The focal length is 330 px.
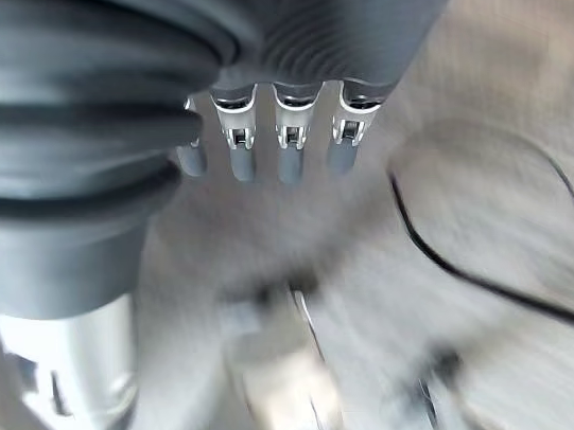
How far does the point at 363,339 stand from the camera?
606mm

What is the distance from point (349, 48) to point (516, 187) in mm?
603

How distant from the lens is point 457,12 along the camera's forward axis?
569 millimetres

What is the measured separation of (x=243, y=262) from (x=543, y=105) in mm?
552

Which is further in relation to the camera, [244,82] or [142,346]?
[142,346]

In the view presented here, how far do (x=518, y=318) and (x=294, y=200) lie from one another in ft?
1.362

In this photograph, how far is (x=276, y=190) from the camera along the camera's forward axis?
598 millimetres

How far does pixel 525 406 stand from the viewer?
1.939ft

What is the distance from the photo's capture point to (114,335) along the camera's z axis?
6.2 centimetres

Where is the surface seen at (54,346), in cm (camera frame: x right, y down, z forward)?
(-4.1, 2.4, 5.7)

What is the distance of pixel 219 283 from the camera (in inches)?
24.15

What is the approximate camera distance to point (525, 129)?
0.567 metres

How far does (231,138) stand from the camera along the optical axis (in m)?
0.168

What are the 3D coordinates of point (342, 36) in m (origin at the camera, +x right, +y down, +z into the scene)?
(0.012, -0.041, 0.078)

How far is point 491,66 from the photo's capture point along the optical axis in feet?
1.861

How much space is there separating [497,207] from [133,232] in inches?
24.99

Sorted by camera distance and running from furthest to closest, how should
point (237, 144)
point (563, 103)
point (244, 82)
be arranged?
point (563, 103) → point (237, 144) → point (244, 82)

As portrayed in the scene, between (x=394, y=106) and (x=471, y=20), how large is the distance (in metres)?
0.176

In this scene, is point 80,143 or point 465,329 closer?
point 80,143

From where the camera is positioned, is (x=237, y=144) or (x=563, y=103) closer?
(x=237, y=144)

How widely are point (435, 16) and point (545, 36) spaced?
0.645 meters

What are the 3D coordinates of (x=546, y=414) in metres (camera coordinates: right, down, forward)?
(0.432, 0.334, 0.588)

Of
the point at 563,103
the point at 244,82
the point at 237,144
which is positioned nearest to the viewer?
the point at 244,82
